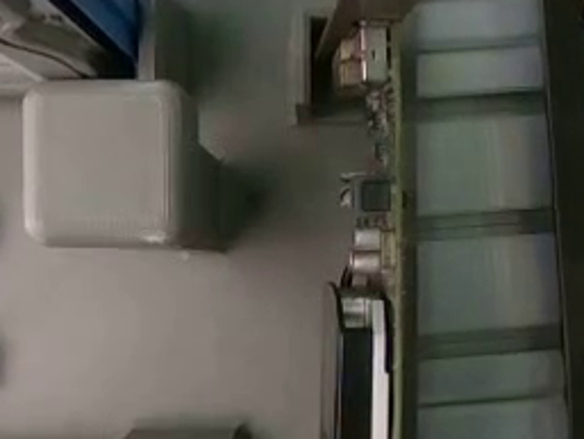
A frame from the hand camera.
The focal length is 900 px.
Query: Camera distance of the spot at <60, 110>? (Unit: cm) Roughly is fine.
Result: ~16 cm.
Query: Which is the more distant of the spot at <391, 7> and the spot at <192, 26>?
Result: The spot at <192, 26>.
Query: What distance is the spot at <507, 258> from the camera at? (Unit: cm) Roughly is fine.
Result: ~30 cm.
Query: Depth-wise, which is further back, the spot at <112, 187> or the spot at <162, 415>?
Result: The spot at <162, 415>.
